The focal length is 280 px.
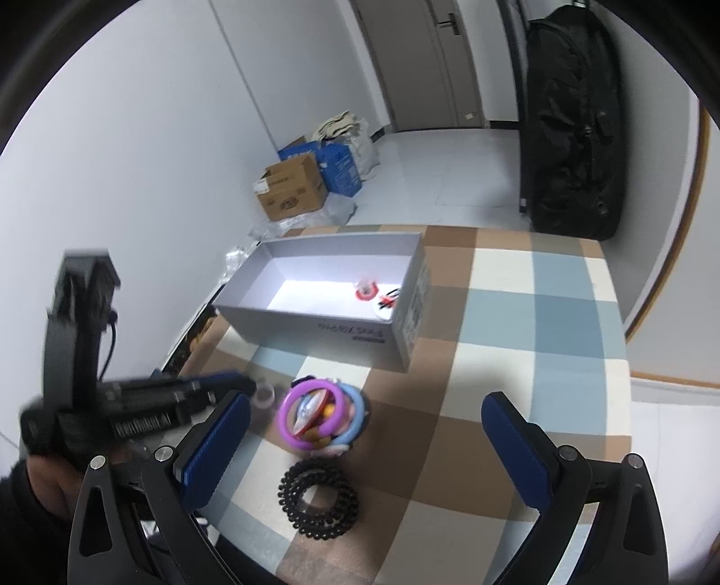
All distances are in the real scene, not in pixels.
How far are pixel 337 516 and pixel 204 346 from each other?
0.829 feet

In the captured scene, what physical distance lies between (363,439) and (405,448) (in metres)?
0.031

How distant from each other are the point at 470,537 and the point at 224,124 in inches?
54.56

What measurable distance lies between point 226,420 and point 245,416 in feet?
0.050

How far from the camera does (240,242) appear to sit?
111.5cm

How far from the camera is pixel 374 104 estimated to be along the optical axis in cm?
195.3

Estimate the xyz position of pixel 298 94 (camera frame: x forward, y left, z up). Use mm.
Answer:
(1195, 398, 1253)

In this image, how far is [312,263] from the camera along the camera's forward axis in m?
0.290

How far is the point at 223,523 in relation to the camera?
0.151 m

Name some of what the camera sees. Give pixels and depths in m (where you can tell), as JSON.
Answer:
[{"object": "tall black bag", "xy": [572, 126], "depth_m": 0.237}, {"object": "checked table", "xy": [518, 360], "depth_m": 0.185}, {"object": "open grey box", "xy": [315, 324], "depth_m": 0.195}, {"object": "purple ring", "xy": [311, 419]}, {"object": "blue ring", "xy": [358, 415]}, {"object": "black coil hair tie", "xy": [320, 500]}]

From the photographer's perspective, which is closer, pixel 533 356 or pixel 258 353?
pixel 533 356

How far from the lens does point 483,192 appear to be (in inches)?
44.14

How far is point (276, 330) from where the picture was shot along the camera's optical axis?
0.740 feet

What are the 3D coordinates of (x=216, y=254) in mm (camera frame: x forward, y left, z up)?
(1017, 627, 245)

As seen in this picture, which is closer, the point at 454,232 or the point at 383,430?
the point at 383,430

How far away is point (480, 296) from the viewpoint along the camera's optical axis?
236mm

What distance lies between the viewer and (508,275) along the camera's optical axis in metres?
0.241

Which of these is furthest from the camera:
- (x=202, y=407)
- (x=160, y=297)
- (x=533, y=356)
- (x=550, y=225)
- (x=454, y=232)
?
(x=160, y=297)
